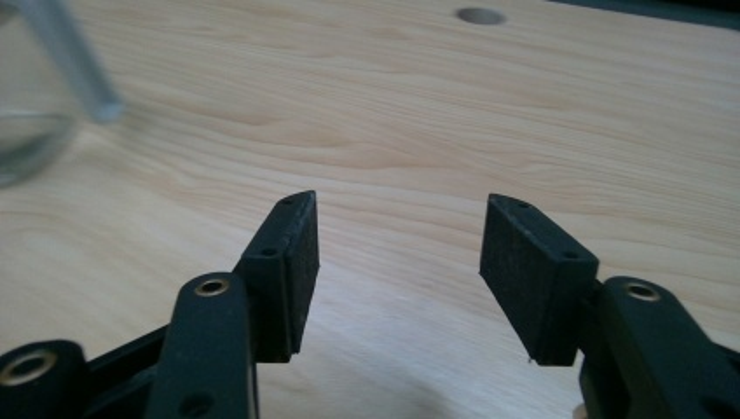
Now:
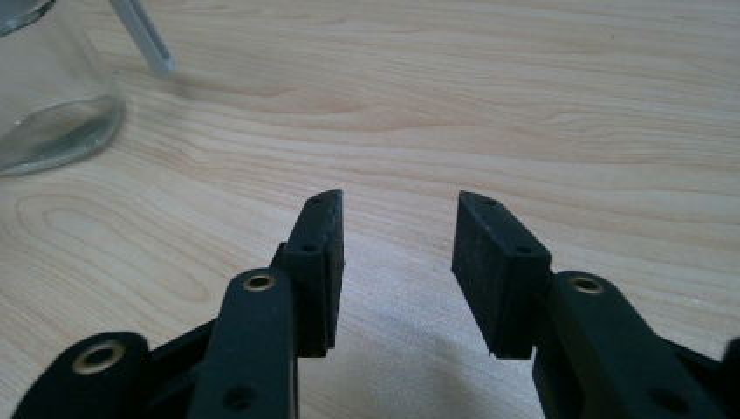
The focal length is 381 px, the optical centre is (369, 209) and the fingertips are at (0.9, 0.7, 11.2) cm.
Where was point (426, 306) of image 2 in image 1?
[413, 343]
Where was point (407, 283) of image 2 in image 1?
[394, 320]
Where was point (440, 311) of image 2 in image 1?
[426, 348]
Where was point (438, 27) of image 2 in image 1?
[420, 70]
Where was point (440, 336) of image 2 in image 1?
[426, 372]
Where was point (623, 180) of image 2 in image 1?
[587, 229]
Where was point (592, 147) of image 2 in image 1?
[558, 197]
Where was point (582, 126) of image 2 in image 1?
[549, 177]
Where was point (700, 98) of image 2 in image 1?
[648, 159]
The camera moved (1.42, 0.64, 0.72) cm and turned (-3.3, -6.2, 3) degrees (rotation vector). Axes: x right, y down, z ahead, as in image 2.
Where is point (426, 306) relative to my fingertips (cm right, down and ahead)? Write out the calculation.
Same point in image 1: (413, 343)
Lens distortion: small
Without the rotation = (413, 343) rotated by (3.3, 6.2, -3) degrees = (461, 318)
Parallax in x = 461 - 426 = 35 px
Pixels from centre = 461 - 369 = 92 px
Depth = (focal length * move right - pixels from centre * move ahead) / parallax = (381 * 1.42 - 92 * 0.72) / 35 = (541.02 - 66.24) / 35 = 474.78 / 35 = 13.6 cm
Right of the camera = (x - centre x) * depth / focal length = (426 - 369) * 13.6 / 381 = 2.0 cm
Down from the camera = (y - centre y) * depth / focal length = (306 - 209) * 13.6 / 381 = 3.5 cm
Offset = (right, down, depth) - fingertips = (2.0, 3.5, 13.6) - (0.9, 0.7, 11.2) = (1.1, 2.8, 2.4) cm
Is that point where the fingertips would close? no
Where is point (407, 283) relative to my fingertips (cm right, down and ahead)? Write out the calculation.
Same point in image 1: (394, 320)
Lens distortion: small
Without the rotation = (394, 320) rotated by (3.3, 6.2, -3) degrees = (440, 295)
Parallax in x = 440 - 407 = 33 px
Pixels from centre = 440 - 369 = 71 px
Depth = (focal length * move right - pixels from centre * move ahead) / parallax = (381 * 1.42 - 71 * 0.72) / 33 = (541.02 - 51.12) / 33 = 489.9 / 33 = 14.8 cm
Right of the camera = (x - centre x) * depth / focal length = (407 - 369) * 14.8 / 381 = 1.5 cm
Down from the camera = (y - centre y) * depth / focal length = (283 - 209) * 14.8 / 381 = 2.9 cm
Offset = (right, down, depth) - fingertips = (1.5, 2.9, 14.8) - (0.9, 0.7, 11.2) = (0.6, 2.2, 3.6) cm
Is that point where the fingertips would close? no
